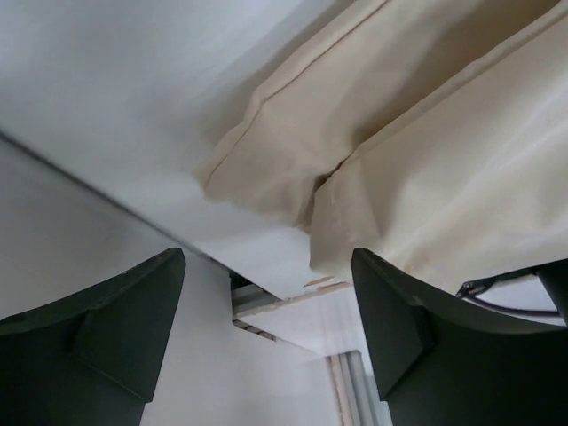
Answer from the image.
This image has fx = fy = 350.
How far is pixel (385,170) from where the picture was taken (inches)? 6.0 inches
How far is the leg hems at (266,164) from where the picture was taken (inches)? 6.3 inches
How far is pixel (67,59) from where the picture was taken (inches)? 4.3 inches
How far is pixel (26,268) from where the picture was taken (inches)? 7.1 inches
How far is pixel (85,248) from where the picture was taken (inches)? 8.5 inches
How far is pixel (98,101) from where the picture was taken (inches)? 4.9 inches
